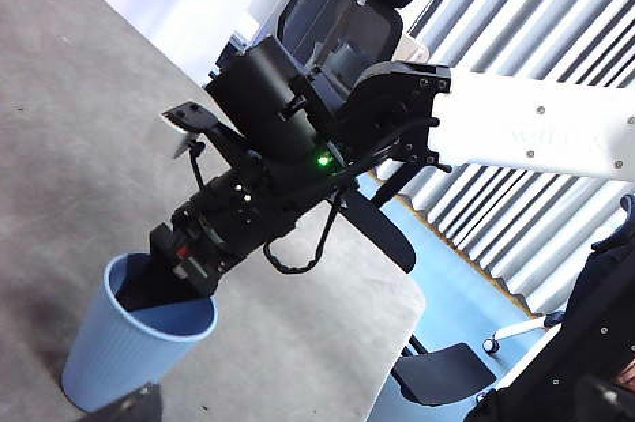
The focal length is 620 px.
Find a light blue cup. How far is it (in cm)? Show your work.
Position in the image: (121, 350)
Edges: (87, 314), (169, 367)
Apparent size = √((169 - 87)² + (367 - 314)²) = 98 px
True size ≈ 6.7 cm
Distance = focal length · true size / apparent size = 620 · 6.7 / 98 = 42.4 cm
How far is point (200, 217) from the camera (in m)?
0.429
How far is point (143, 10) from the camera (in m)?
1.209
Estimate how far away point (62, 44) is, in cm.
80.2
